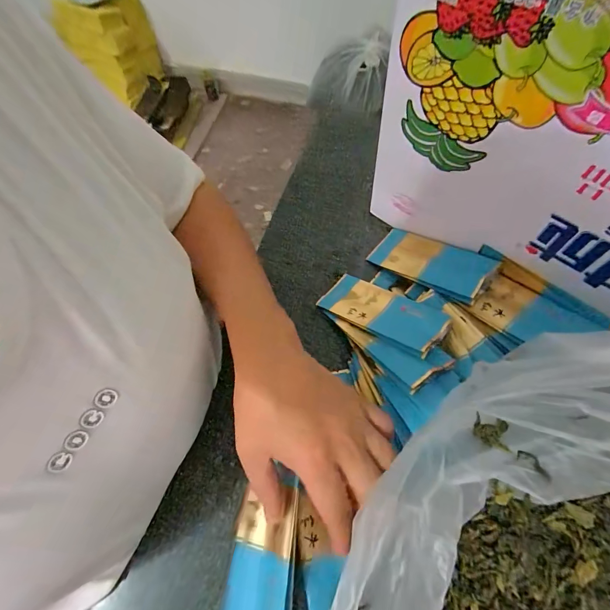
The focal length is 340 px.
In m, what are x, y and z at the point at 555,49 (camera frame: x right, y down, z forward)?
(0.144, -0.147, 0.198)

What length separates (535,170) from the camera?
255 mm

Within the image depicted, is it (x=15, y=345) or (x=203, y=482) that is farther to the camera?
(x=203, y=482)

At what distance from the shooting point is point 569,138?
227mm

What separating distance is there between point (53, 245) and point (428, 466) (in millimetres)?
229

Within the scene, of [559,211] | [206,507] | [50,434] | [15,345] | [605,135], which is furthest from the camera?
[206,507]

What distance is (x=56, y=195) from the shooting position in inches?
6.89

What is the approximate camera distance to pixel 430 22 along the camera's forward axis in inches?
9.19

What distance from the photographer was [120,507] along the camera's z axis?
0.24m

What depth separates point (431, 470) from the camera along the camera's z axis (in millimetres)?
190

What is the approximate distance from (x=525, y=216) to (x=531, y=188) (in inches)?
1.17

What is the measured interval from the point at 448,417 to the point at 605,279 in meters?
0.19

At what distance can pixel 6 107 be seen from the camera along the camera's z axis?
0.17 metres

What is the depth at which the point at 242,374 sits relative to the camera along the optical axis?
254mm

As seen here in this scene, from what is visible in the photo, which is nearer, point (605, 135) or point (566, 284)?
point (605, 135)

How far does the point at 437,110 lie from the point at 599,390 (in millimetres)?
229

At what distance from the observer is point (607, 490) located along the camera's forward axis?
0.558 ft

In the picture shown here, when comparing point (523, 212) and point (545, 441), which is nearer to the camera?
point (545, 441)

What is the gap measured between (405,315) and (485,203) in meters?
0.12

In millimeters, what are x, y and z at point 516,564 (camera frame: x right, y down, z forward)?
(103, 126, 168)

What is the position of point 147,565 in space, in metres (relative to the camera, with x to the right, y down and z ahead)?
(-0.132, 0.217, 0.288)

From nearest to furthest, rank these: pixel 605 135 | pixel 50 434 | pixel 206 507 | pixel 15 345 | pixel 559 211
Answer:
pixel 15 345 < pixel 50 434 < pixel 605 135 < pixel 559 211 < pixel 206 507

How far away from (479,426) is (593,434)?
2.18 inches
